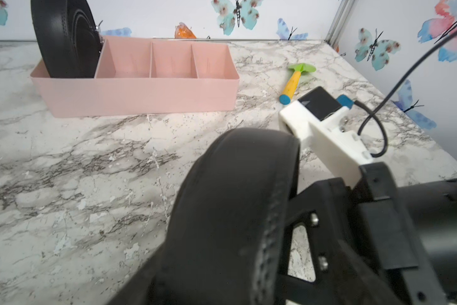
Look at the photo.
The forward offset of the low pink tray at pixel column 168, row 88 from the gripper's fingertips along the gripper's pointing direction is 0.27 m.
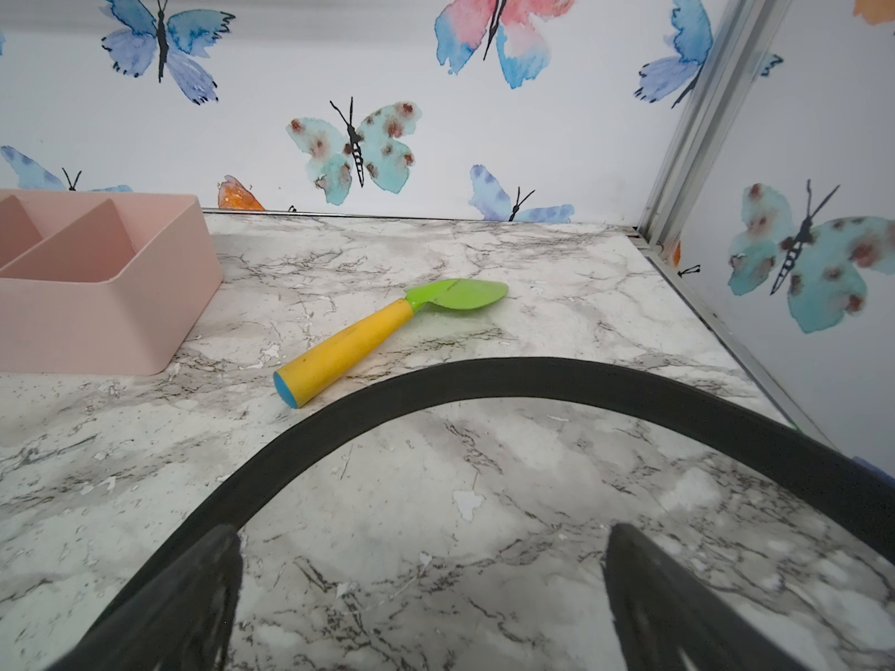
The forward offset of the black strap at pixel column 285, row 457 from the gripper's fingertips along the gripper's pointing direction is 0.08 m.
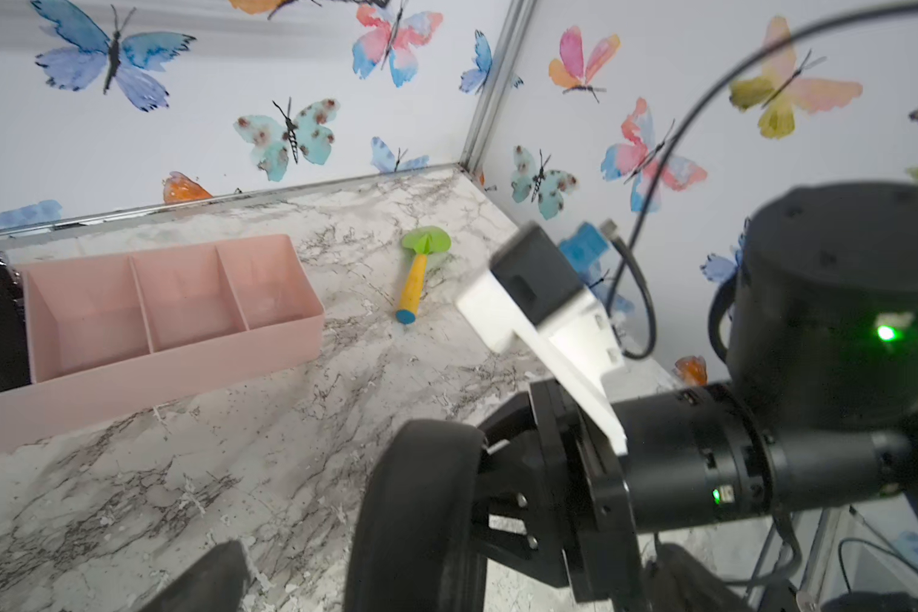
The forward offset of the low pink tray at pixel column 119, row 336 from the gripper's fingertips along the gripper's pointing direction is 0.28 m.
